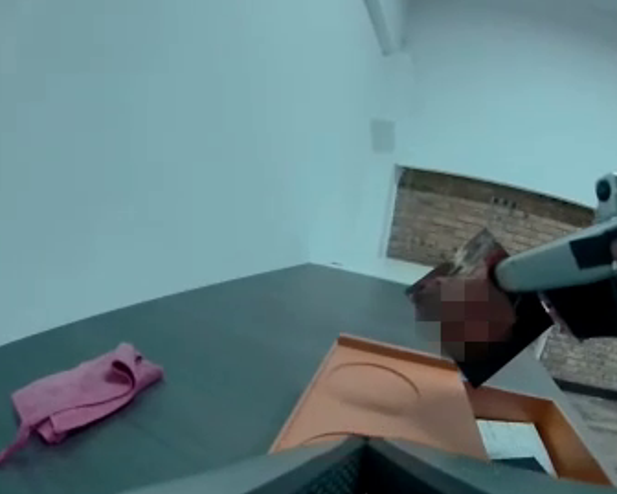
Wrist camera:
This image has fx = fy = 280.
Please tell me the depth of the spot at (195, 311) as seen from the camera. Somewhere near 514 millimeters.
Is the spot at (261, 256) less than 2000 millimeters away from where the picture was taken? Yes
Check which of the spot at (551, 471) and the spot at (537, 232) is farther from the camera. The spot at (537, 232), by depth.
